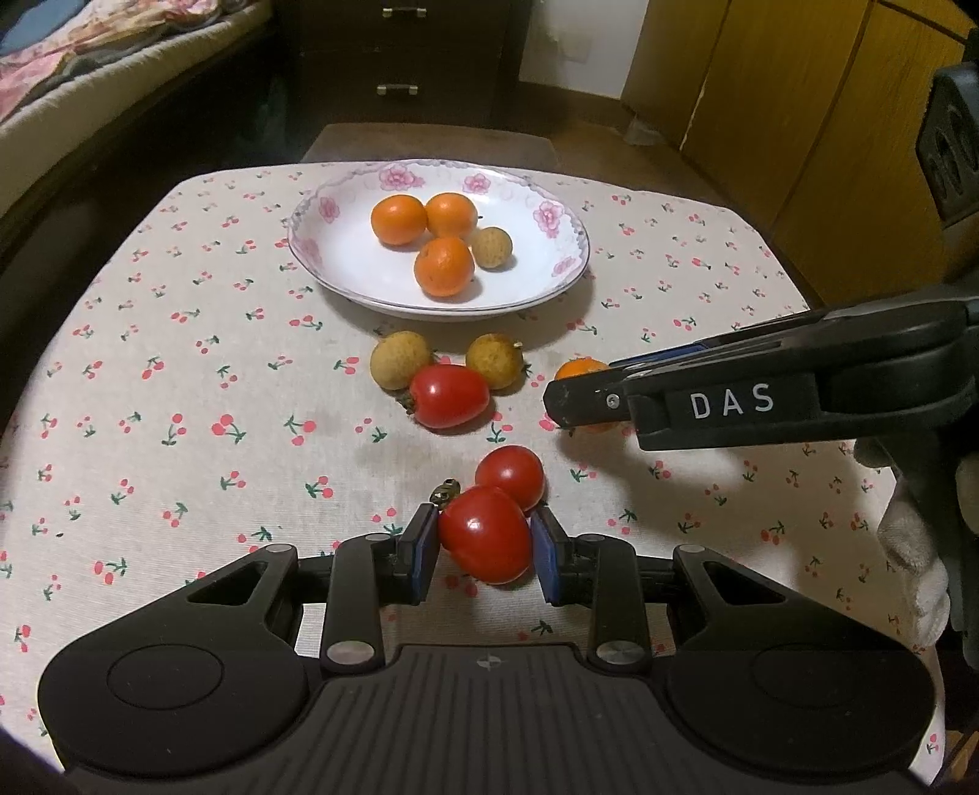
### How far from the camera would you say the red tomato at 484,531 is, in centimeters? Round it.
Around 14 cm.

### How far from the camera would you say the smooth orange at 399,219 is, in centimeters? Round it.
Around 26 cm.

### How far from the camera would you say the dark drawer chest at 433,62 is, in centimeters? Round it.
Around 80 cm.

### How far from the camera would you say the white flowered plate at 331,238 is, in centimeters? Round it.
Around 27 cm.

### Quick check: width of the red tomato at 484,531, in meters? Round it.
Probably around 0.03 m.

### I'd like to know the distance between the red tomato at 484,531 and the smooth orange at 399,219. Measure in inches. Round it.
Roughly 8 in in a straight line.

